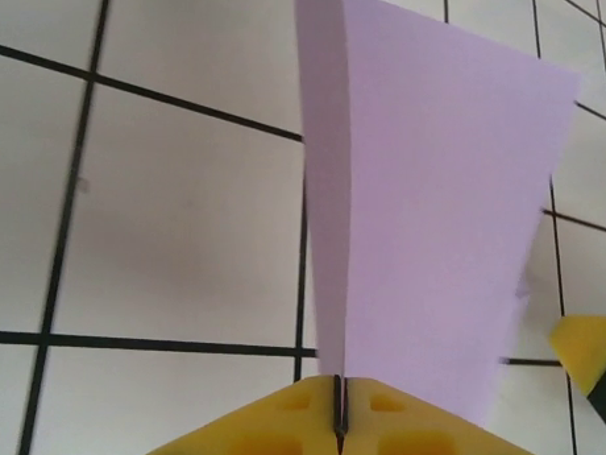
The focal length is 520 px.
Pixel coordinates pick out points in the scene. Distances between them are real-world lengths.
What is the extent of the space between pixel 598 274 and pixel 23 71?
37.3 centimetres

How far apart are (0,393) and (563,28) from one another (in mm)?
450

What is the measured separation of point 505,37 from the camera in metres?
0.363

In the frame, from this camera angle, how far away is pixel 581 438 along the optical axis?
0.319 meters

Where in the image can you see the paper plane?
(443, 199)

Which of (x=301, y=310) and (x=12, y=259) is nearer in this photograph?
(x=12, y=259)

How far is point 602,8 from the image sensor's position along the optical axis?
0.460 metres

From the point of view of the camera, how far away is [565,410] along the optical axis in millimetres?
317

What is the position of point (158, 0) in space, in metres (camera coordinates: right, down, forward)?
(-0.063, -0.099, 0.228)

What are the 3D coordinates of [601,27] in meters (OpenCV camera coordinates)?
(0.271, -0.182, 0.450)

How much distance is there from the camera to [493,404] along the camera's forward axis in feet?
0.935

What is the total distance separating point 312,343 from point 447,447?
16.7 cm

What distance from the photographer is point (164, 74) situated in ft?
0.729

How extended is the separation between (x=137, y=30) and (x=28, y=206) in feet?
0.284

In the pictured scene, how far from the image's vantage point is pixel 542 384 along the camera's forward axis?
0.310 m

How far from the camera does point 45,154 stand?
0.632ft

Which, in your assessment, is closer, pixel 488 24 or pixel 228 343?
pixel 228 343

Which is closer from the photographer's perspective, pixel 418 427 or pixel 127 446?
pixel 418 427
